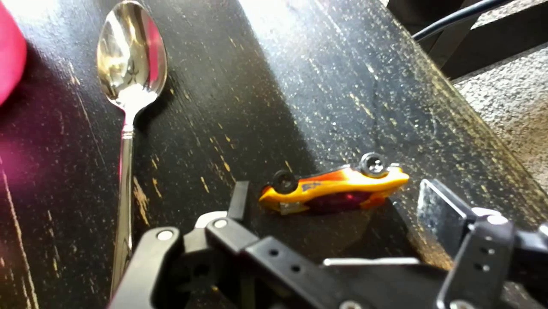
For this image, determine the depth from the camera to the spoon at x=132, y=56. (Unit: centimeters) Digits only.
18.9
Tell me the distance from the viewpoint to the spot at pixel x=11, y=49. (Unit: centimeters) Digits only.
18.8
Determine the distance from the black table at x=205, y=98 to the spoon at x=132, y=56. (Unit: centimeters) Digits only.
4.9
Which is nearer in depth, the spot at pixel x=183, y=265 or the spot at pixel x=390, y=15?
spot at pixel x=183, y=265
